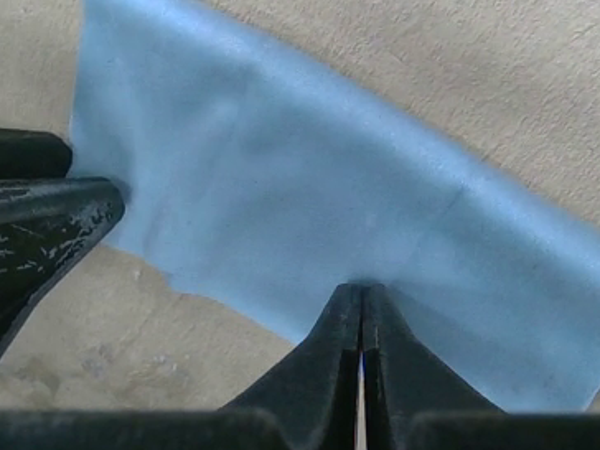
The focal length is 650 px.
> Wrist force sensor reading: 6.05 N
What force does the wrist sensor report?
The wrist sensor reports a force of 6.05 N.
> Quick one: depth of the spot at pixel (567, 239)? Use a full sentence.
Along the camera's viewing axis, the spot at pixel (567, 239) is 12.8 centimeters out.
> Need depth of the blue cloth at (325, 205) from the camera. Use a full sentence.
The distance from the camera to the blue cloth at (325, 205) comes out to 14.5 centimeters.
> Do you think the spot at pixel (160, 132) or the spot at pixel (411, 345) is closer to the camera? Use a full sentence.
Looking at the spot at pixel (160, 132) and the spot at pixel (411, 345), the camera sits closer to the spot at pixel (411, 345).
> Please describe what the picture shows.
The picture shows a light blue cloth lying on a beige mottled surface, with dark gripper parts visible at the left and bottom edges.
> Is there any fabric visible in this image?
Yes, there is fabric visible in the image.
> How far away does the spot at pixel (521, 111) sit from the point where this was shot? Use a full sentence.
The spot at pixel (521, 111) sits 12.4 centimeters from the camera.
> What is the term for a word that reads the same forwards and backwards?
A word that reads the same forwards and backwards is called a palindrome.
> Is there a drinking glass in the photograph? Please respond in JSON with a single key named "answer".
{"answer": "no"}
